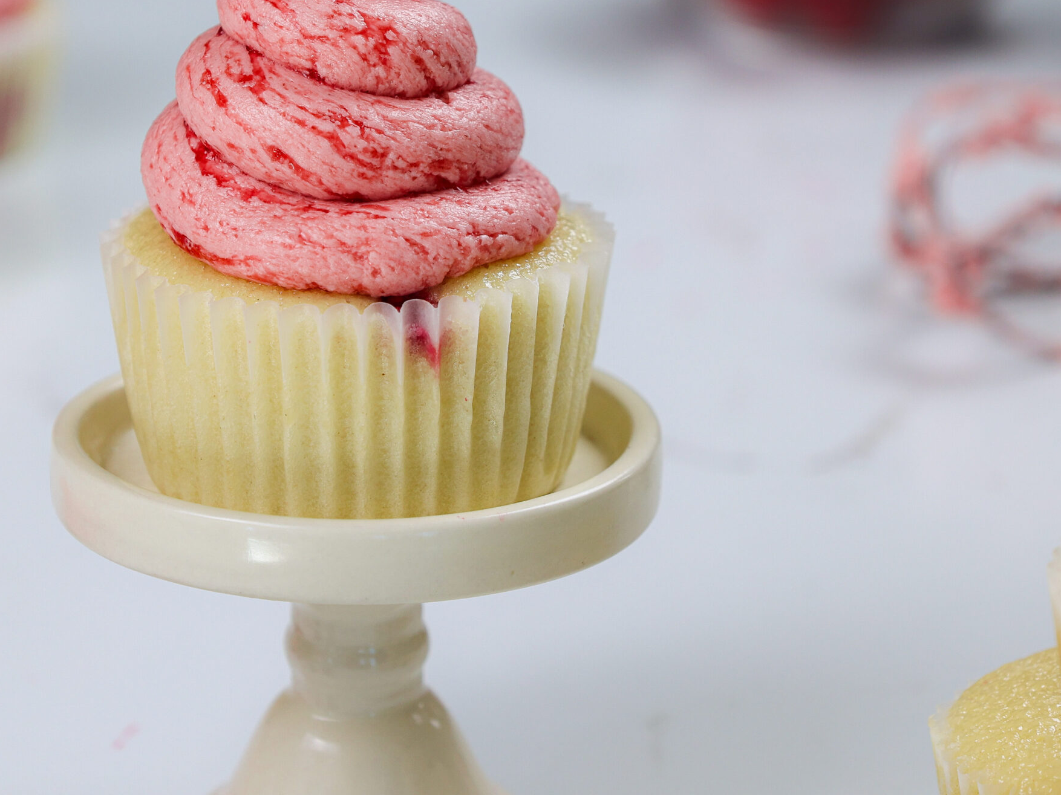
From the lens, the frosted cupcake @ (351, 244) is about 38.7 centimeters away.
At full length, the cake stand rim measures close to 7.7 centimeters.
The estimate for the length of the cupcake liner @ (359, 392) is 6.3 centimeters.
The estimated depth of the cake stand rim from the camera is 38.0 centimeters.
